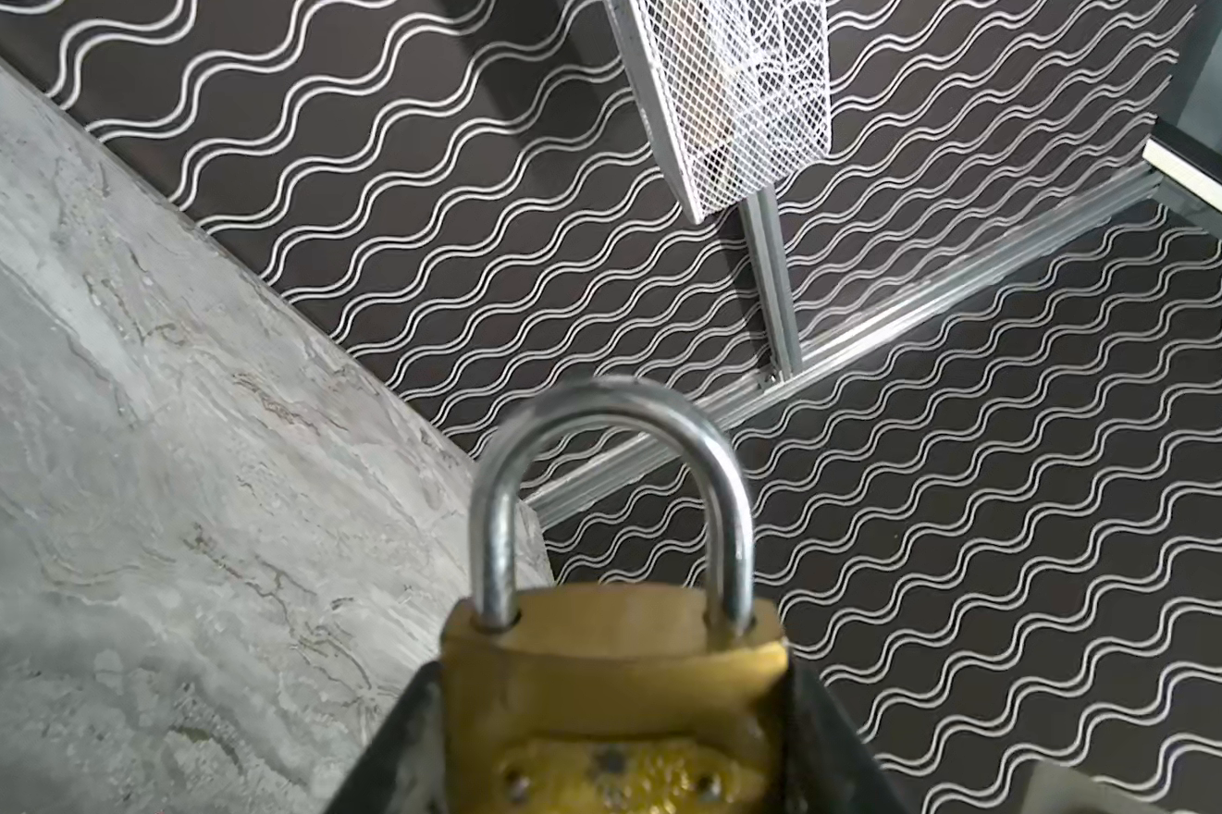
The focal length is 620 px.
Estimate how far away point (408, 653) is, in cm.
41.9
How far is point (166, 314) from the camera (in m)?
0.350
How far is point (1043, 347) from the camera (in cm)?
78.8
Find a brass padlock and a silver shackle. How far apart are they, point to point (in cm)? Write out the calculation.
Brass padlock: at (616, 691), depth: about 7.7 cm
Silver shackle: at (629, 401), depth: about 8.1 cm
Difference in the image plane: about 3.4 cm
Depth difference = 8.1 - 7.7 = 0.4 cm
Straight-line distance = sqrt(difference in the image plane^2 + depth difference^2) = sqrt(3.4^2 + 0.4^2) = 3.4 cm
